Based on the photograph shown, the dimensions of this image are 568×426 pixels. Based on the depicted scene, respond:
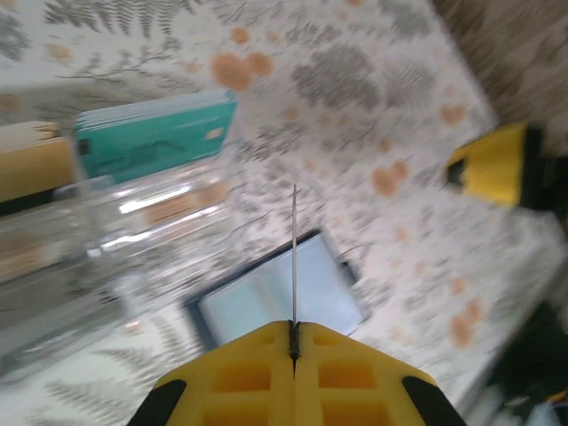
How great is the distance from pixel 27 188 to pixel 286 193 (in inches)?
8.96

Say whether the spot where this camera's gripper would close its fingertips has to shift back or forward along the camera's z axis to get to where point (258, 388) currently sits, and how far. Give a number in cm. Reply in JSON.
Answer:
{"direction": "back", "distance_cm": 2.1}

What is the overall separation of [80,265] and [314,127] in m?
0.27

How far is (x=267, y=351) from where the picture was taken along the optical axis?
0.07 metres

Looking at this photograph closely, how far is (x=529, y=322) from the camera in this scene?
484 millimetres

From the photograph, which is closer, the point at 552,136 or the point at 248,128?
the point at 248,128

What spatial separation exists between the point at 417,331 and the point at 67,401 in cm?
32.9

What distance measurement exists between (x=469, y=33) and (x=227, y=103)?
670mm

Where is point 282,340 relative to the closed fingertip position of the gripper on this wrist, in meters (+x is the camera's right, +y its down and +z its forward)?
(-0.003, -0.005, -0.014)

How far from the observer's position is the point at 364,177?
1.361 ft

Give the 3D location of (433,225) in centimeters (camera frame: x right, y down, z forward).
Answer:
(19.1, 1.6, 44.9)

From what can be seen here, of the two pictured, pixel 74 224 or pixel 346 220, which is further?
pixel 346 220

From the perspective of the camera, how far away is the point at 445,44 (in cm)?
62.0

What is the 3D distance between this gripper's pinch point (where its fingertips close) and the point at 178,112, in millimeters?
141

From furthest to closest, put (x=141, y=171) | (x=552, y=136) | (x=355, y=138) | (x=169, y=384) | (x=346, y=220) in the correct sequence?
(x=552, y=136), (x=355, y=138), (x=346, y=220), (x=141, y=171), (x=169, y=384)

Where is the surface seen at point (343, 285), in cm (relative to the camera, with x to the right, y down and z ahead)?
(5.5, 7.0, 33.7)

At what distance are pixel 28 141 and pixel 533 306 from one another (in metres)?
0.62

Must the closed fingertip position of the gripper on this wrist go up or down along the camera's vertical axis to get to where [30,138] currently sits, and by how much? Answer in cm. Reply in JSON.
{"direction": "up", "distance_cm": 6.7}

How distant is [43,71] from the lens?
0.28m

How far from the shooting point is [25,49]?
27.4cm

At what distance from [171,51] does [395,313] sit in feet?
1.17

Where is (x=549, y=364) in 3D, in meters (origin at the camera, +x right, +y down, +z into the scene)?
(0.332, 0.191, 0.433)

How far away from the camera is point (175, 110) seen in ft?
0.60

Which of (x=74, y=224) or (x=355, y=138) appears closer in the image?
(x=74, y=224)

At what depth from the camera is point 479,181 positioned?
0.23 meters

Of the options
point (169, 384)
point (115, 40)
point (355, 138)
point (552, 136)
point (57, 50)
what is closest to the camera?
point (169, 384)

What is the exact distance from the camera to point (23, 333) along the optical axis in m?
0.22
